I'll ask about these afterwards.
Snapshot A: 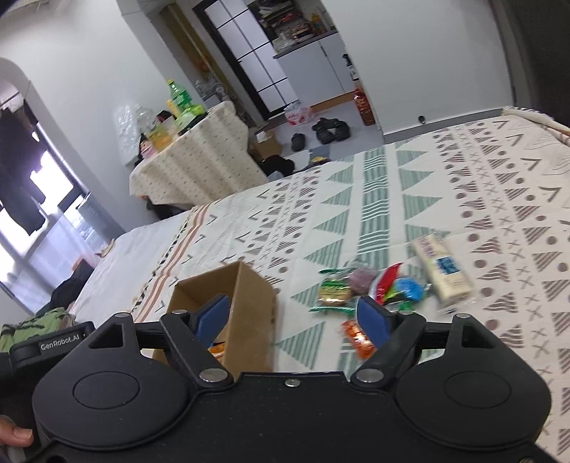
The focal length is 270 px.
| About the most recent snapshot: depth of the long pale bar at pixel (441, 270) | 27.7 centimeters |
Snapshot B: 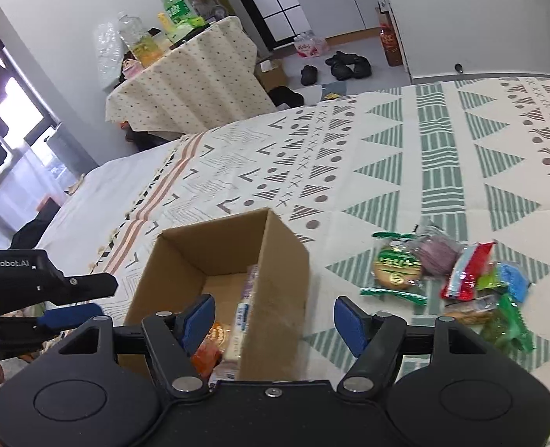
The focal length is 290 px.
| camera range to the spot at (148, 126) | 84.6 centimeters |
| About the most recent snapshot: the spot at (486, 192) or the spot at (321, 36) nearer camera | the spot at (486, 192) |
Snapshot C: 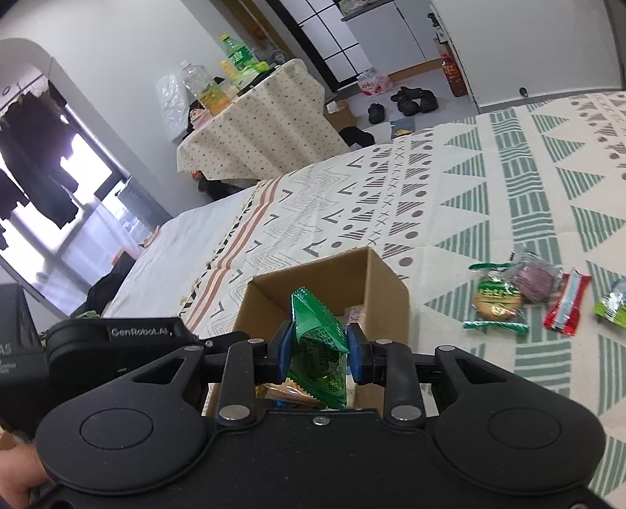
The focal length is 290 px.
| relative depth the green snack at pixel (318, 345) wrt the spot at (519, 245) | -13.8 centimeters |
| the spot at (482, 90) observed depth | 112.1 centimeters |
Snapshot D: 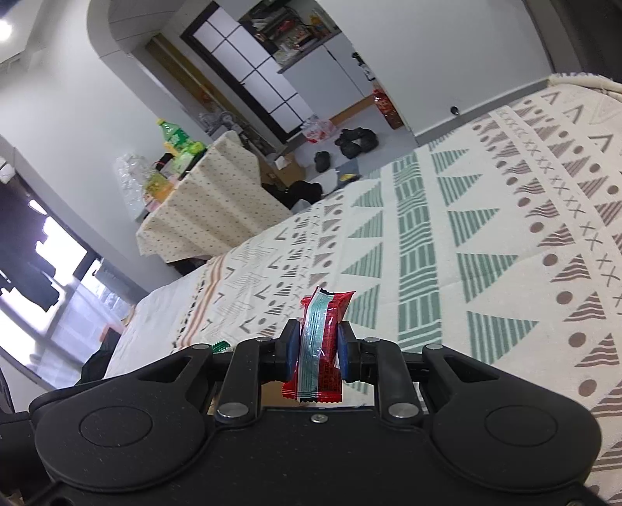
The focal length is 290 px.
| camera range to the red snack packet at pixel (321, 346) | 12.0 centimeters |
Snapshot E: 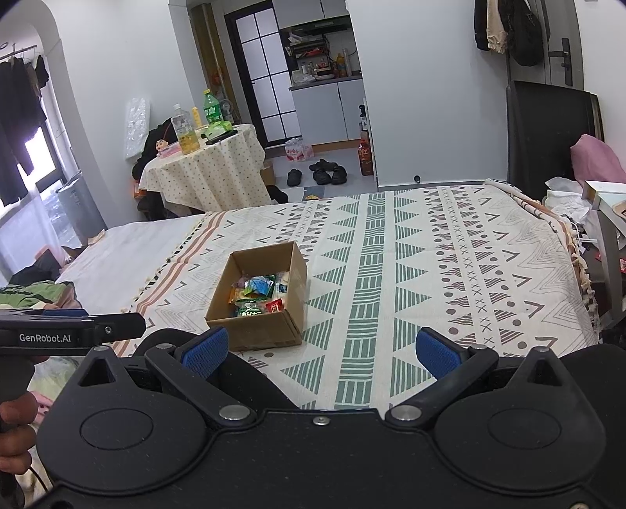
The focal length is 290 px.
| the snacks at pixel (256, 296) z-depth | 54.2 centimeters |
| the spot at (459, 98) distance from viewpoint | 138.8 centimeters |
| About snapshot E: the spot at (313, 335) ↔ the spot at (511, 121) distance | 83.7 centimeters |
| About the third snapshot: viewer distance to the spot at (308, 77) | 85.8 centimeters |
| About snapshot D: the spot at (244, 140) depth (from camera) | 279.7 centimeters |
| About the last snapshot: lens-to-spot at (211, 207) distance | 114.2 centimeters |
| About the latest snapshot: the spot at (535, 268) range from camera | 47.7 centimeters |
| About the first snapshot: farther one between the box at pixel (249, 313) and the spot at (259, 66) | the spot at (259, 66) |
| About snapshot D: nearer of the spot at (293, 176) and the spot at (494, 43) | the spot at (494, 43) |
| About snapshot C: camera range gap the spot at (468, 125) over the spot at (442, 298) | 17.2 centimeters |
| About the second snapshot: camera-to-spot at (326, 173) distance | 41.6 centimeters |
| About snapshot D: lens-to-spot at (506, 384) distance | 5.7 centimeters |
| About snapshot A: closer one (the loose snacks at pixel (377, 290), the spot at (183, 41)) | the loose snacks at pixel (377, 290) |
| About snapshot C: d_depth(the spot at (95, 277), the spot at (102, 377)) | 193.2 centimeters |
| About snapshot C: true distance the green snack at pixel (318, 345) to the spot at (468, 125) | 50.9 centimeters |
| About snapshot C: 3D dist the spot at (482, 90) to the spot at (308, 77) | 92.1 centimeters |
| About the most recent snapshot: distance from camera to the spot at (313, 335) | 50.3 centimeters |
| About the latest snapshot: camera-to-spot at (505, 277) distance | 49.2 centimeters |
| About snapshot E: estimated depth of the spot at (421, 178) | 177.5 centimeters |
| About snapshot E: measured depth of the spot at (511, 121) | 68.3 centimeters |
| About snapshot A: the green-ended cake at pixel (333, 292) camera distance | 34.7 centimeters |
